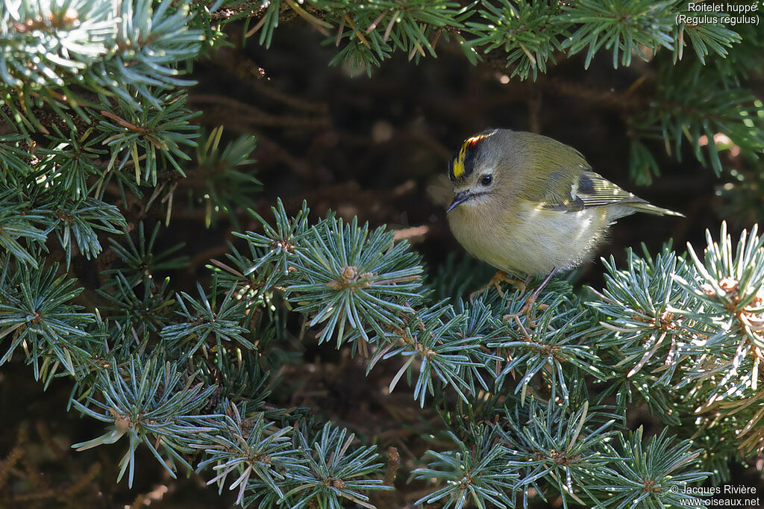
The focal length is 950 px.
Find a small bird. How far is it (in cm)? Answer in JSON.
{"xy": [531, 204], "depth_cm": 31.5}
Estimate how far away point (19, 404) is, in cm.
26.5
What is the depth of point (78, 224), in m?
0.222
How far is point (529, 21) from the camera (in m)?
0.229
